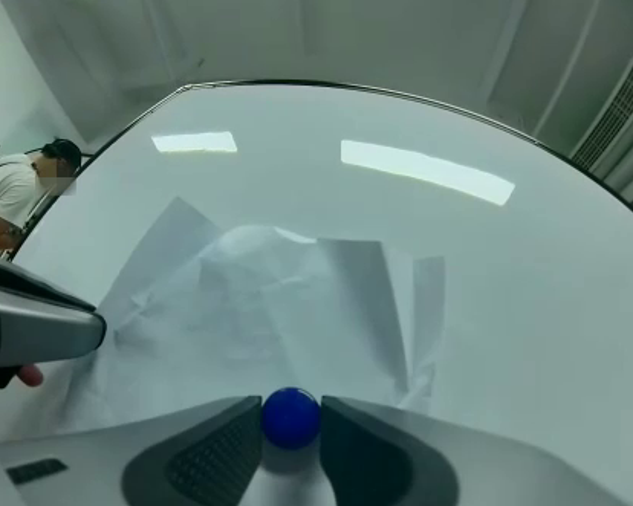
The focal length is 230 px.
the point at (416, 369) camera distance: 11 centimetres
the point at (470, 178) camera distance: 20 centimetres
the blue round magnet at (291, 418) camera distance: 9 centimetres
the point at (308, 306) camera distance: 13 centimetres
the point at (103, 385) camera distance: 10 centimetres
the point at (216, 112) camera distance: 29 centimetres
